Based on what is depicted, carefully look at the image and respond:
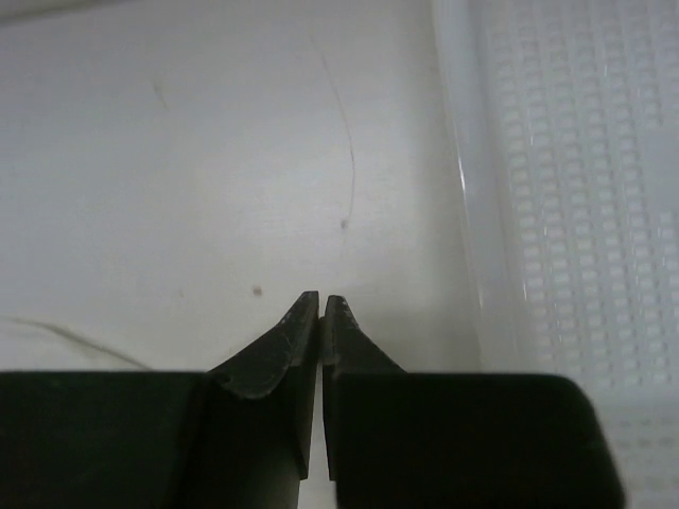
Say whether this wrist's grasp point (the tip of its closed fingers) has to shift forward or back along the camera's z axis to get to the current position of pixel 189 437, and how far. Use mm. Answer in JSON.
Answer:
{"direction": "back", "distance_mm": 113}

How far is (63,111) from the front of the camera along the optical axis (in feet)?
0.993

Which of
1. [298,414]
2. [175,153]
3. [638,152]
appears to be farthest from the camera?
[175,153]

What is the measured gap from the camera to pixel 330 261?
27.5 centimetres

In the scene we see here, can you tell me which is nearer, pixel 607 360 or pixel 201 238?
pixel 607 360

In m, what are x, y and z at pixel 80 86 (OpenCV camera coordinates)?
(-0.190, -0.128, 0.301)

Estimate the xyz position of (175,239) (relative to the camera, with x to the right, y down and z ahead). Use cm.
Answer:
(-11.5, -1.5, 29.0)

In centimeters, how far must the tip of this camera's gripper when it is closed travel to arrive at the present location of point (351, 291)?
12.4

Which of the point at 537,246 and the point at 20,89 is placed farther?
the point at 20,89

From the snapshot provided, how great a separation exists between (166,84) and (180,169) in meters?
0.062

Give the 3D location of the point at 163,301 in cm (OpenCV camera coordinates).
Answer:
(-12.3, 2.9, 29.0)

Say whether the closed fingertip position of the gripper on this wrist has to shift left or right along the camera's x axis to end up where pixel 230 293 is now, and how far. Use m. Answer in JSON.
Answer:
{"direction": "left", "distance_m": 0.068}

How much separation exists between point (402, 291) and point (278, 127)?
0.451 ft

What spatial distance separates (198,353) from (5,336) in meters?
0.154

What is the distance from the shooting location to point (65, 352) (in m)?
0.300

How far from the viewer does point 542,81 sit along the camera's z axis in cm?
25.5

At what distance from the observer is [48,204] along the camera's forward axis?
30.4cm

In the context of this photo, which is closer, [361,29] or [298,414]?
[298,414]

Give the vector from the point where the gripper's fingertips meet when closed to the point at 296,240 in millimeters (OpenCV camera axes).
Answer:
(-23, -30, 129)

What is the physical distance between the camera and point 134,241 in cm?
29.4

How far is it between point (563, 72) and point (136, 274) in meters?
0.312

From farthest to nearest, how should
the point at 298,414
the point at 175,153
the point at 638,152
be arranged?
the point at 175,153
the point at 638,152
the point at 298,414

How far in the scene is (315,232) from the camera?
10.88 inches

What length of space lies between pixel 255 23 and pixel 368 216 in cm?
15.6

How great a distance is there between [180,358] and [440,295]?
0.183 metres

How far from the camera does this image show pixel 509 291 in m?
0.258

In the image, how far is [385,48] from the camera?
27.1 centimetres
